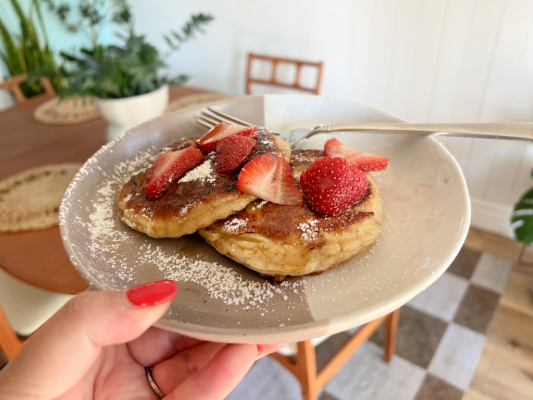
Which is closest to the camera between the strawberry half at 333,185 and the surface at 212,138?
The strawberry half at 333,185.
Judging from the image, how far is the gray ceramic plate at 236,286 from the surface at 114,235? In millimetres, please. Don't use digits.
Eighty-three millimetres.
From the camera, how far is the gray ceramic plate? In millimetres, please. Don't use digits.
Two hundred fifty-six millimetres.
how far between the strawberry half at 333,185 and the surface at 240,108
In millimetres, please. Don't use digits.
One hundred forty-four millimetres.
I want to know how far the golden brown pancake at 297,230 is from the camera. In millimetres, please. Don't use digits.
Two hundred sixty-four millimetres.
I'd like the distance from the camera to the sliced strawberry at 269,180. In millimetres, please. Don't use digits.
Two hundred seventy-eight millimetres.
So is the surface at 114,235 further from the camera than 400 millimetres, would you say? Write 1 for yes and 0 for no.
0
